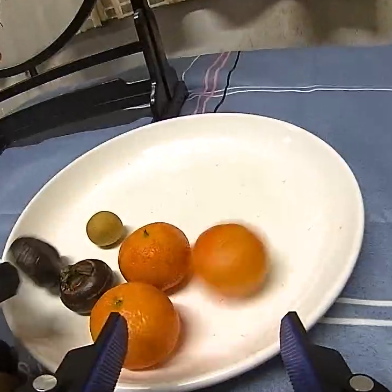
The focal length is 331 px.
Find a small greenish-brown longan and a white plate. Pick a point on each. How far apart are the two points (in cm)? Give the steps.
Small greenish-brown longan: at (104, 228), depth ≈ 22.8 cm
White plate: at (257, 171), depth ≈ 26.2 cm
Difference across the image ≈ 12.3 cm
Depth difference = 26.2 − 22.8 = 3.4 cm
Distance = √(difference across the image² + depth difference²) = √(12.3² + 3.4²) = 12.8 cm
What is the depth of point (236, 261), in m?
0.164
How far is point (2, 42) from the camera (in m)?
0.320
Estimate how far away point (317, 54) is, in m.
0.455
